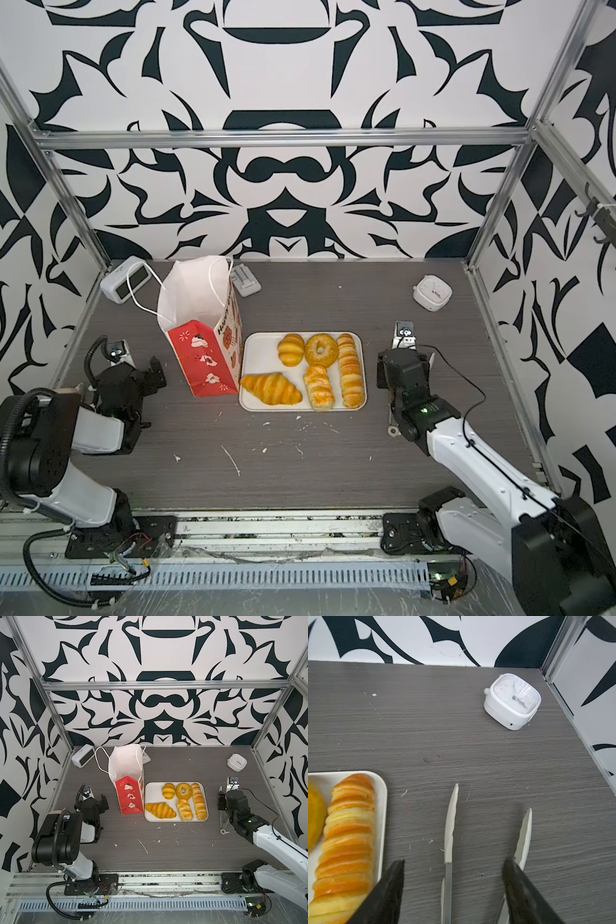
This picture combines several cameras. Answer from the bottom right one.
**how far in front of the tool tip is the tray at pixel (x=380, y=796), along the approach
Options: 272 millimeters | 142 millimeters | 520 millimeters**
142 millimeters

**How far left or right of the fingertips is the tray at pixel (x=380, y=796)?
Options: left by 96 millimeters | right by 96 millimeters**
left by 96 millimeters

